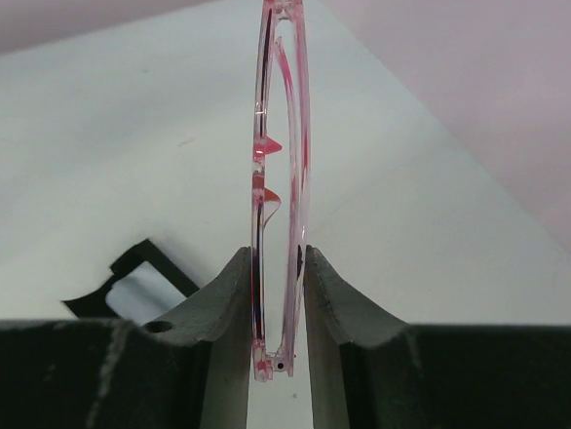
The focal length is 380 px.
Input: Which one is closer to the lens, the surface at (349, 235) or the surface at (333, 91), in this image?
Output: The surface at (349, 235)
Input: Distance from the surface at (333, 91) to the surface at (349, 235) (centimeters)?
Output: 25.0 centimetres
Input: Say whether the surface at (271, 422) is located less than 50 centimetres from the camera that shot this.
Output: Yes
Input: distance camera the surface at (214, 70)
In centimeters, please.
Output: 57.3 centimetres
Input: For this image, determine the depth of the surface at (445, 369). In centimeters, please.
Output: 3.2 centimetres
Input: Tell me the distance from the viewpoint to the surface at (79, 256). In centimeters, please.
Output: 40.9 centimetres
Input: How far into the scene is the surface at (247, 15), counting from the camera (centimeters)?
Output: 64.6 centimetres
